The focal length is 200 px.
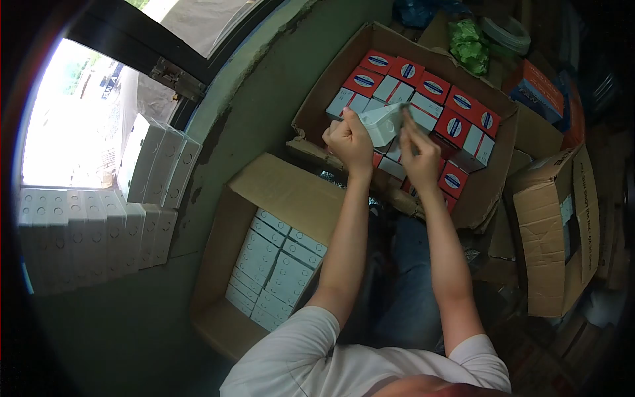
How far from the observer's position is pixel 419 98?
0.613 m

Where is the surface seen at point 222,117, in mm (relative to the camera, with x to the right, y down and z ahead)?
(-200, -162, 322)

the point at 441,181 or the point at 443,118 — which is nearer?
the point at 443,118

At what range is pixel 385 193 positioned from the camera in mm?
535

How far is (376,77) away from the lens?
0.644 metres

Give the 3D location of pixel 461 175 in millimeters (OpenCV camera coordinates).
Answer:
(563, -121, 726)

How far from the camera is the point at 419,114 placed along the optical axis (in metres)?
0.611

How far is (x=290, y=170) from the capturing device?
1.529 ft

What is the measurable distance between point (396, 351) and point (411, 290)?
0.169 m

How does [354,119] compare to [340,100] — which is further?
[340,100]

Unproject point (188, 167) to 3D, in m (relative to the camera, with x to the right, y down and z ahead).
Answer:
(-0.251, -0.066, 0.297)

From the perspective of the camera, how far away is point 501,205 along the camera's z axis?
51.8 cm

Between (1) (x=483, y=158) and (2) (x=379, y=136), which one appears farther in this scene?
(1) (x=483, y=158)

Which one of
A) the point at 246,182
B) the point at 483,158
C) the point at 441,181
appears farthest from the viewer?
the point at 441,181

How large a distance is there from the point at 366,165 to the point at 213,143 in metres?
0.291

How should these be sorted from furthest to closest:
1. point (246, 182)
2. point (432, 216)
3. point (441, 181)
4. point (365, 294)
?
point (441, 181)
point (246, 182)
point (365, 294)
point (432, 216)

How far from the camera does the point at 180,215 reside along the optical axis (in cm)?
33.8

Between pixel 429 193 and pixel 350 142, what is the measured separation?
0.533 ft

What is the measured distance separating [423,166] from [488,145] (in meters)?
0.524

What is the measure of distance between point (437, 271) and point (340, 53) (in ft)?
2.120

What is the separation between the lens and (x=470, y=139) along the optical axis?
1.884 feet

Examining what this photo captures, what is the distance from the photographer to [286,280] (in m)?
0.619

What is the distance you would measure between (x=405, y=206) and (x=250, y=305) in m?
0.631
